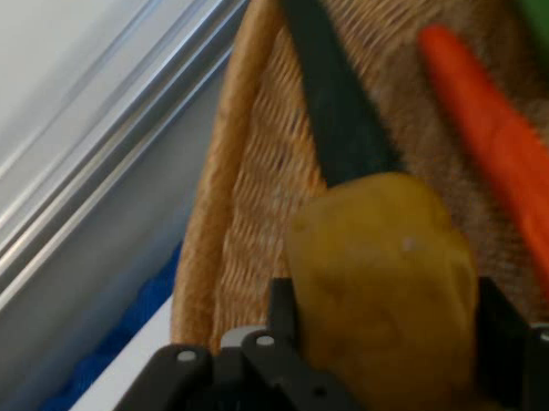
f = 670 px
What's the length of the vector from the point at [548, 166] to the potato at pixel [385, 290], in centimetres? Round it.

Best guess: 18 centimetres.

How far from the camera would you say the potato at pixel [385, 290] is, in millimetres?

I'd say 154 millimetres.

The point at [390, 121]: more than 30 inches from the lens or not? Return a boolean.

false

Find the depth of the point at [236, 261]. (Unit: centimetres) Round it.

Close to 33 centimetres.

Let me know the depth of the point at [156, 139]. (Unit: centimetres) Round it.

I'd estimate 51 centimetres.

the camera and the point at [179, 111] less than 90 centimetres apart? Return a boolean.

true

